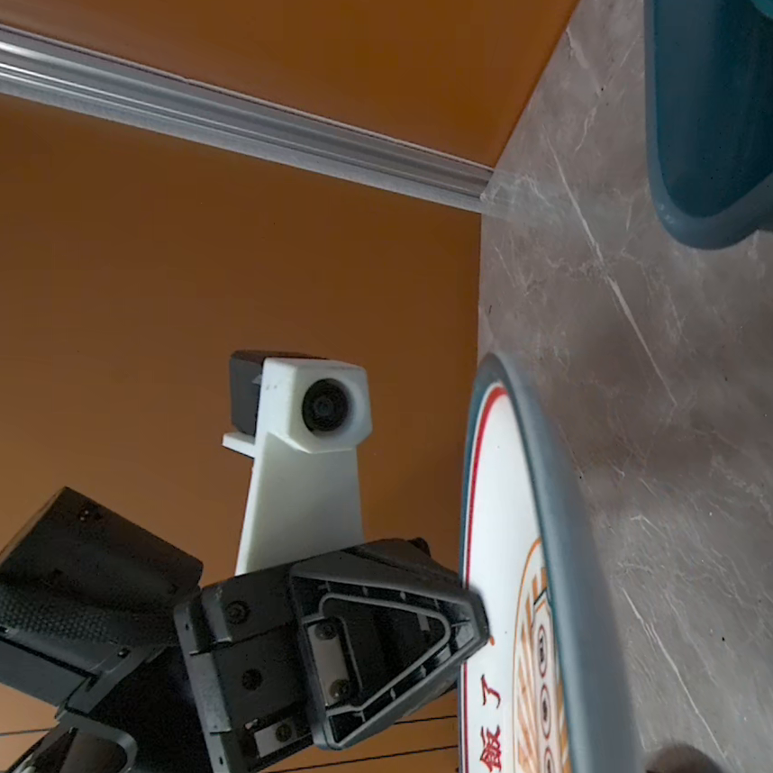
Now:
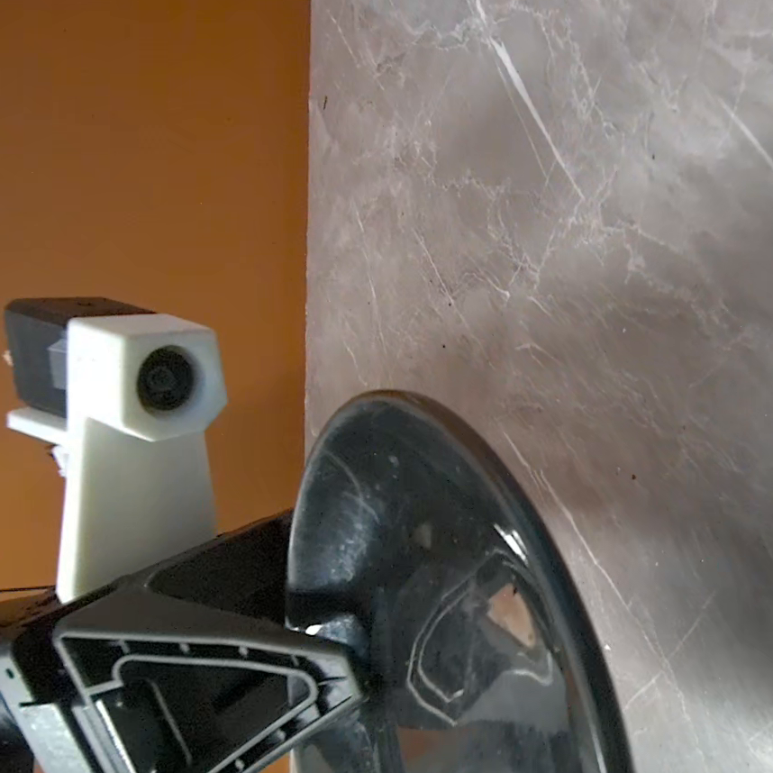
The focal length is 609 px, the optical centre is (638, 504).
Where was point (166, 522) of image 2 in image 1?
moved
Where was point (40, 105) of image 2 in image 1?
[298, 342]
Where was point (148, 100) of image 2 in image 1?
[366, 326]
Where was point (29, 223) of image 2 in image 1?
hidden
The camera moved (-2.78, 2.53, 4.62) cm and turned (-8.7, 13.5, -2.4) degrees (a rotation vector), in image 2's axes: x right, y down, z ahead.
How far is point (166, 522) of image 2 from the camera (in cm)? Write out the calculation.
Same point in image 1: it moved, so can't triangulate
Estimated depth ~ 20.8 cm
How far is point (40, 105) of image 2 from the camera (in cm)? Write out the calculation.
Same point in image 1: (298, 342)
Lens distortion: small, but non-square pixels can throw off triangulation
Estimated depth ~ 52.1 cm
